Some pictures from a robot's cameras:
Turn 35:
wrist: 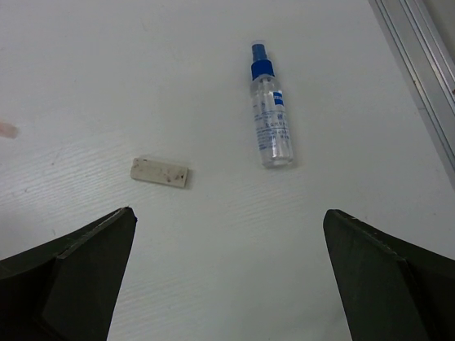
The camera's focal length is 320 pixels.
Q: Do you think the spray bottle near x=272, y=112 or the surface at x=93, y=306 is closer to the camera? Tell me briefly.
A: Looks like the surface at x=93, y=306.
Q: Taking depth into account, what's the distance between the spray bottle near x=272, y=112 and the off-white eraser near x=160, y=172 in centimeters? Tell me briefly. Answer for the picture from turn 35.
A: About 12.2 cm, straight-line.
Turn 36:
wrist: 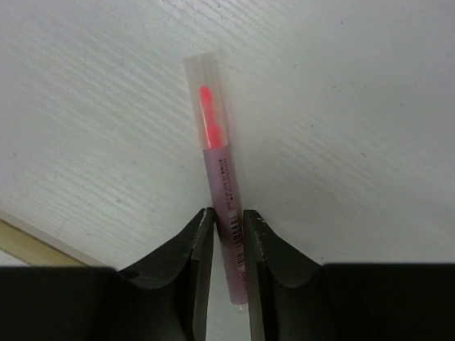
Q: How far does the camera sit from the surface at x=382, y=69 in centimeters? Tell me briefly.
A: The surface at x=382, y=69 sits about 13.2 cm away.
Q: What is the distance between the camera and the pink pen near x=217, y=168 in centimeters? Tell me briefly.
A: 13.9 cm.
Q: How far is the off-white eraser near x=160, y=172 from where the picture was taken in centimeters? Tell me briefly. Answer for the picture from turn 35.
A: The camera is 30.9 cm from the off-white eraser near x=160, y=172.
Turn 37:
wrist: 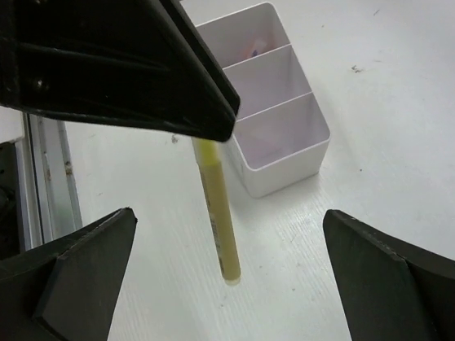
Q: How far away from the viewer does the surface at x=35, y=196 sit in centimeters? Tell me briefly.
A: Looks like 40.6 cm.
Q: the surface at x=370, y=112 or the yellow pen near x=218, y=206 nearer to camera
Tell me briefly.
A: Should be the yellow pen near x=218, y=206.
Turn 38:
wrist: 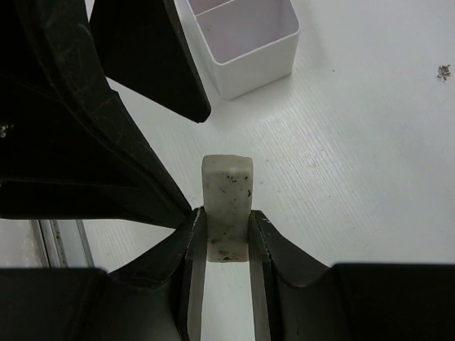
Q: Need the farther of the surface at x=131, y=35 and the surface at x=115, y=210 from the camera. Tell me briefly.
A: the surface at x=131, y=35
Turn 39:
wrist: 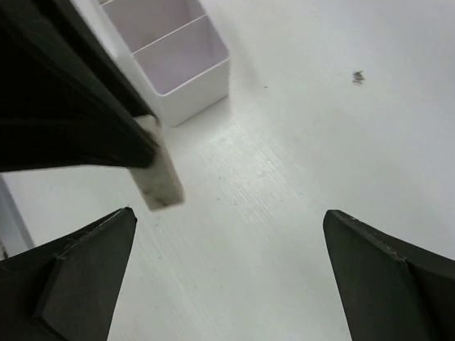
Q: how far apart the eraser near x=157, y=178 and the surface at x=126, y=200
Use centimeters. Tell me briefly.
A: Estimated: 21.7 cm.
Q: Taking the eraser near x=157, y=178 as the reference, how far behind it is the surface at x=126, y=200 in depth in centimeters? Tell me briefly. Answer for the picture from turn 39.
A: 20.0 cm more distance.
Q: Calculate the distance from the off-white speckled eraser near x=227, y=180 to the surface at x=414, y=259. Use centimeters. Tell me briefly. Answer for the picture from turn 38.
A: Best guess: 25.9 cm.
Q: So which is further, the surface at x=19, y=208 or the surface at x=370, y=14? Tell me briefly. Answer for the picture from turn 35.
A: The surface at x=370, y=14 is the farther one.
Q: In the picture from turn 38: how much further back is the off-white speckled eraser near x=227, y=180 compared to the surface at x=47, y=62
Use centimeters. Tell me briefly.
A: 6.0 cm behind.
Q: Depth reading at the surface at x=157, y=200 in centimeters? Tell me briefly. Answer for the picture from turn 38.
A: Its depth is about 12.9 cm.
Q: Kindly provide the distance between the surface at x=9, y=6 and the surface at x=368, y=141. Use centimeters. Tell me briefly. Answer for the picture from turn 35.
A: That's roughly 41.2 cm.
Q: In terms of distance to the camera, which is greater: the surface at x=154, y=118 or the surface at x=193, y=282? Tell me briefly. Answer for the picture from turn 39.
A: The surface at x=193, y=282 lies farther out.
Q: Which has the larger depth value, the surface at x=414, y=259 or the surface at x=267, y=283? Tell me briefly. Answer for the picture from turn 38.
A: The surface at x=414, y=259 is the farther one.
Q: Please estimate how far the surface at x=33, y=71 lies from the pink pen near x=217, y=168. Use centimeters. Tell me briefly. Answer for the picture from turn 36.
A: Best guess: 9.2 cm.
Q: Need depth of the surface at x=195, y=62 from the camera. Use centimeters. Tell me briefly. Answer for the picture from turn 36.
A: Approximately 13.5 cm.
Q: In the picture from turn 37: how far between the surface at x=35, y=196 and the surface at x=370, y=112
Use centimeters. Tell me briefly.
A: Estimated: 44.2 cm.
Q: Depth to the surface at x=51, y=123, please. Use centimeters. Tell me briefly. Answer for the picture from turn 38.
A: The depth is 9.8 cm.
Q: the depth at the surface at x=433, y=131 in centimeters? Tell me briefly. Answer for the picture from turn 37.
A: 39.0 cm, roughly.
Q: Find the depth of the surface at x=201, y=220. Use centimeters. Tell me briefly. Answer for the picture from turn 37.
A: 36.4 cm, roughly.
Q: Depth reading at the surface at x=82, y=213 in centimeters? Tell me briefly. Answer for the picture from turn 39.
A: 35.5 cm, roughly.
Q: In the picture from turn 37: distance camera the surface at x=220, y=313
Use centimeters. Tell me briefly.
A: 31.5 cm from the camera.
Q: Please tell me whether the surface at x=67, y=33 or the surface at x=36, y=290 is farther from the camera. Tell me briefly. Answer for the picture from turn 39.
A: The surface at x=67, y=33 is further away.
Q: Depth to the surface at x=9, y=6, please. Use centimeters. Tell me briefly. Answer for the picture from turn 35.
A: Somewhere near 34.6 cm.
